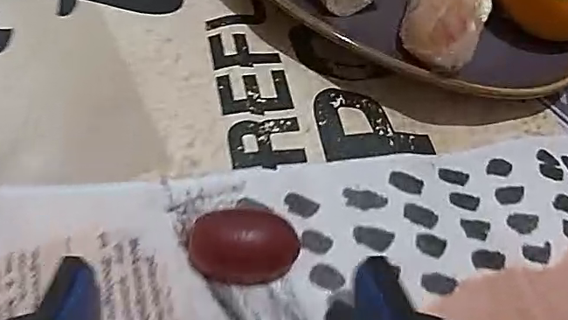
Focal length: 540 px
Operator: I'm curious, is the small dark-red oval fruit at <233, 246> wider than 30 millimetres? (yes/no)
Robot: No
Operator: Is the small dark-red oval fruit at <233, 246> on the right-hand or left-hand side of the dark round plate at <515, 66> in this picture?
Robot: left
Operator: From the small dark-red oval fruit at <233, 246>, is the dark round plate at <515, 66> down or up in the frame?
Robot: up
